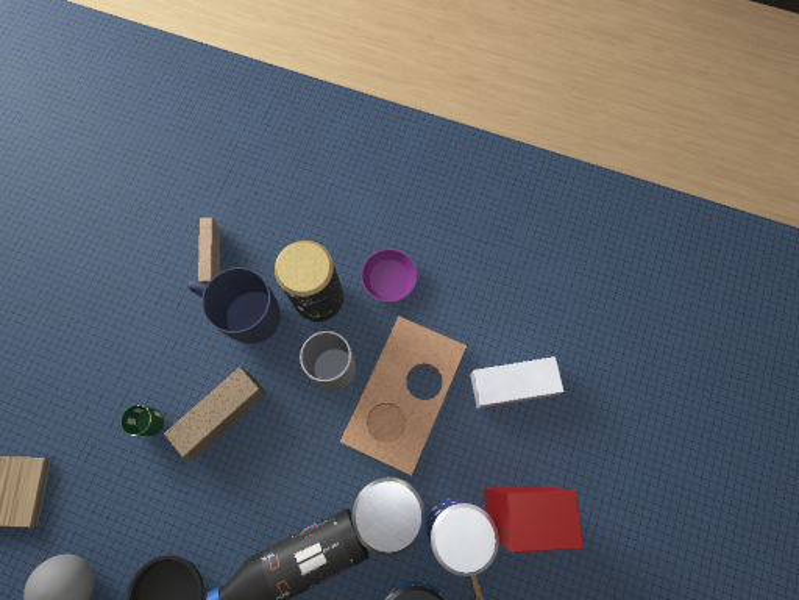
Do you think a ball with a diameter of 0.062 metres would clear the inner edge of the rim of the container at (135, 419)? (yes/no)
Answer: no
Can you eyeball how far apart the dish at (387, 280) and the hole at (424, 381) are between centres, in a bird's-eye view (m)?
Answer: 0.145 metres
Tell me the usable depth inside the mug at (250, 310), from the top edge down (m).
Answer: 0.078 metres
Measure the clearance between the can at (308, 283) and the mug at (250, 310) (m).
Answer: 0.015 metres
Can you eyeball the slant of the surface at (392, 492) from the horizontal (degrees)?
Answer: 0 deg
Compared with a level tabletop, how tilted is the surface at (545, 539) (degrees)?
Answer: 0 deg
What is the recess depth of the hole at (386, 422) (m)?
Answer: 0.011 metres
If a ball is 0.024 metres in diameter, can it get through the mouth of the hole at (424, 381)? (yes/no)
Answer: yes
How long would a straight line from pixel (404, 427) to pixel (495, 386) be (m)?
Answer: 0.121 metres
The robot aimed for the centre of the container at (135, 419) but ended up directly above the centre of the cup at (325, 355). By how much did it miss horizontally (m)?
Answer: 0.235 metres
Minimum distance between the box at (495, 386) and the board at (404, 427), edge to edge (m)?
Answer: 0.018 metres
